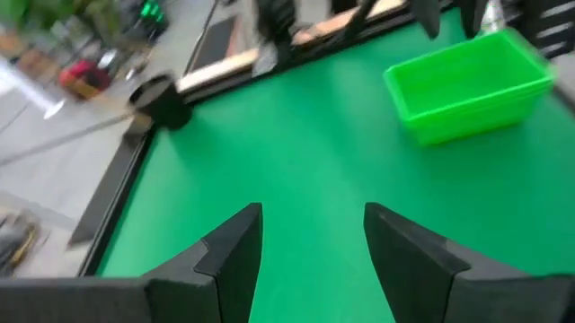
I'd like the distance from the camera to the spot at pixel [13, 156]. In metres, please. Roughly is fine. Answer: 3.6
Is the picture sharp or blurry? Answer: The picture is blurry, especially in the background, though the gripper fingers at the bottom look clearer.
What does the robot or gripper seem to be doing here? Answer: The open gripper seems to be moving over the work surface, but it is not holding anything yet.
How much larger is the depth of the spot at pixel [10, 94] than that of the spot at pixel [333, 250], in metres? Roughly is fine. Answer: 4.3
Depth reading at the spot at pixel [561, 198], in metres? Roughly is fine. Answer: 0.3
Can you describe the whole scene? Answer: Two dark gripper fingers reach in from the bottom over a mostly bare green surface with a dark edge. A bright green container sits on the surface toward the upper right, and a dark round object is at the edge on the left. Beyond the edge is a pale floor with blurry clutter.
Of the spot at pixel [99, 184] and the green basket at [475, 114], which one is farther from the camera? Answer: spot at pixel [99, 184]
